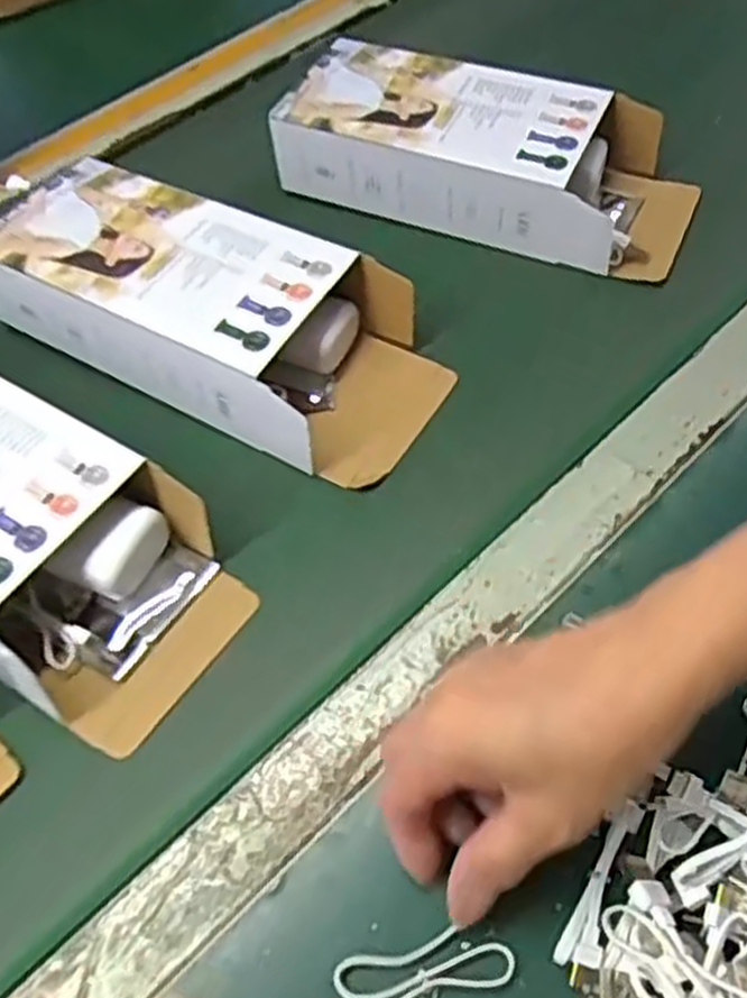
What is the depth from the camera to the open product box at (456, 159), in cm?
55.6
